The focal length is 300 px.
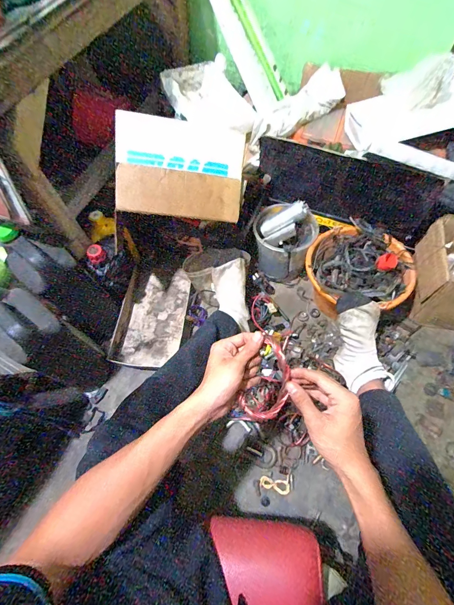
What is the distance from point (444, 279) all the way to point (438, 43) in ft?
1.899

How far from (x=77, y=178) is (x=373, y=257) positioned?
2.443 ft

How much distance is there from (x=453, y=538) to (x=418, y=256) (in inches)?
23.78

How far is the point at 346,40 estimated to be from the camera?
797 millimetres

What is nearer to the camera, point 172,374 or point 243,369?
point 243,369

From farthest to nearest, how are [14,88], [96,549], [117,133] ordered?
1. [117,133]
2. [14,88]
3. [96,549]

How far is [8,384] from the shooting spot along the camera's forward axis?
0.600m

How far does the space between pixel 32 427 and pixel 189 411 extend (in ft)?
1.574

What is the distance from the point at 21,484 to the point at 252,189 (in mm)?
886

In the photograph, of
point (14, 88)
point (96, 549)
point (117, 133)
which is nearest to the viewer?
point (96, 549)

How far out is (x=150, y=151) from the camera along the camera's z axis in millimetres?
613

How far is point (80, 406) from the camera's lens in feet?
2.487

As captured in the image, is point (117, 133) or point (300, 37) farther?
point (300, 37)

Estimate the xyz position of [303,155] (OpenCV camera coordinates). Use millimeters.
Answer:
(197, -375, 758)

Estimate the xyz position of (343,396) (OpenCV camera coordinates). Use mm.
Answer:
(140, 113, 356)

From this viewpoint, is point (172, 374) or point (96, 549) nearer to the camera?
point (96, 549)

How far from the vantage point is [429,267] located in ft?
2.401

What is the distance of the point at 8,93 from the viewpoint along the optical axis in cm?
49.2

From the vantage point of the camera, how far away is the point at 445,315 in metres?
0.767

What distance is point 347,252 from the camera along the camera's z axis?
718 millimetres

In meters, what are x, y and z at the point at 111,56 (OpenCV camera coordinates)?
(-0.268, -0.573, 0.694)

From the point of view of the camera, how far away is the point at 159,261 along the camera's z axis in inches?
36.71

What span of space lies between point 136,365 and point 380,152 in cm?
76.5
